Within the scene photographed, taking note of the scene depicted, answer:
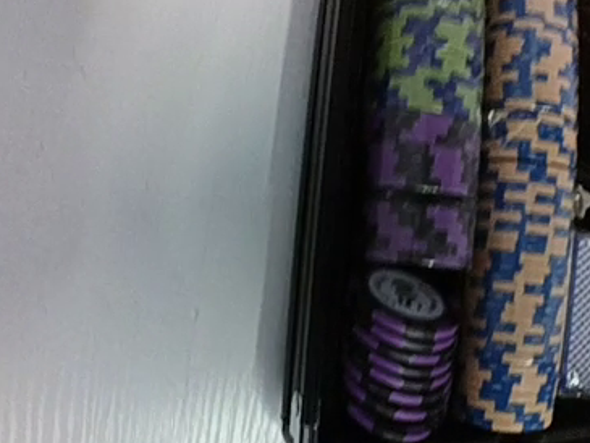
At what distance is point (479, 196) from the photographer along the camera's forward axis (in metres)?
0.177

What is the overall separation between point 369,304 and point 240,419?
66 millimetres

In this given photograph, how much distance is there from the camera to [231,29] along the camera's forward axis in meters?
0.188

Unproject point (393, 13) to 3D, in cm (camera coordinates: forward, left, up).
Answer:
(16.2, -2.9, 6.5)

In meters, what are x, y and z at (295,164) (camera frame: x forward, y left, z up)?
(0.193, 0.000, 0.020)

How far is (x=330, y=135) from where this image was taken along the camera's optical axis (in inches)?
6.27

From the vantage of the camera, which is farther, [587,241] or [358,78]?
[587,241]

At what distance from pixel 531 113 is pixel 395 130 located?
51 millimetres

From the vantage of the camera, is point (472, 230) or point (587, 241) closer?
point (472, 230)

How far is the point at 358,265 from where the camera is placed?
16.3 centimetres

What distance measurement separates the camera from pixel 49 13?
17.0 centimetres

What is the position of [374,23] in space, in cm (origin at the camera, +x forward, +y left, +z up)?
(16.7, -2.4, 6.3)

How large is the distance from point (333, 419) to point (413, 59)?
4.39 inches

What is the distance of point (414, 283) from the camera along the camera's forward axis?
160mm

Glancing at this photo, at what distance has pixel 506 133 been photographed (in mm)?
172

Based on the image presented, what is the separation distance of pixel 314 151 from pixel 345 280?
4.1 centimetres

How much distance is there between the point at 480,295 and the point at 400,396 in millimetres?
45

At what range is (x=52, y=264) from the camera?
0.168 m

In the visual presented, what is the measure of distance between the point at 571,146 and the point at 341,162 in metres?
0.081

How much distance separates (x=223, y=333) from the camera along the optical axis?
18.4 cm
